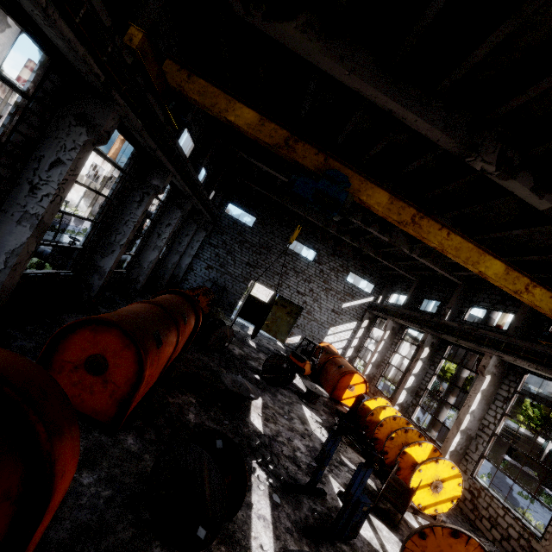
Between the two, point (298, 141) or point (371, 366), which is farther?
point (371, 366)

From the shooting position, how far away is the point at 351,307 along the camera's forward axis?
85.1 feet

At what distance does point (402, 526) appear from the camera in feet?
27.4

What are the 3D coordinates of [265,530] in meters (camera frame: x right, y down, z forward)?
(-0.22, 5.30, 5.75)

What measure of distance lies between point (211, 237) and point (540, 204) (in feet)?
70.0

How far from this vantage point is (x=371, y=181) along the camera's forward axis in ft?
27.8

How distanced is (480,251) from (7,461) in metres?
11.5

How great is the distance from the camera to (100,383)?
6043mm

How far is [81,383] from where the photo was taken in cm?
601

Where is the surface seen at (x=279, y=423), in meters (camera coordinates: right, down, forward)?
(0.15, 5.65, 10.60)

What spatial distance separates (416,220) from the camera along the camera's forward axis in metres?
8.69

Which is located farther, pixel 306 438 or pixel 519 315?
pixel 519 315

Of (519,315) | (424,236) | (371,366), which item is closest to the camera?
(424,236)

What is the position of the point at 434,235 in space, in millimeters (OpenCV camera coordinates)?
(5022, -1300, 8758)

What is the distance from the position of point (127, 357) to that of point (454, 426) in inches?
559

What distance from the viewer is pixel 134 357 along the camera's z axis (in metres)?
6.10

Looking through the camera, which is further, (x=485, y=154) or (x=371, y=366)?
(x=371, y=366)

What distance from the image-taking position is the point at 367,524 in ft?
25.0

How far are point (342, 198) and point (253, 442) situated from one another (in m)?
7.69

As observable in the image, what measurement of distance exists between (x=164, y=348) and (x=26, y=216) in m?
4.42

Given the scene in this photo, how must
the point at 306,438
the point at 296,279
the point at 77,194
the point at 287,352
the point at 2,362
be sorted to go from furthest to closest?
the point at 77,194 → the point at 296,279 → the point at 287,352 → the point at 306,438 → the point at 2,362

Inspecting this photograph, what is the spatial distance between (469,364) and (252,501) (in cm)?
1514

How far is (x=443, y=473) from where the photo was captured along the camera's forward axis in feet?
30.9
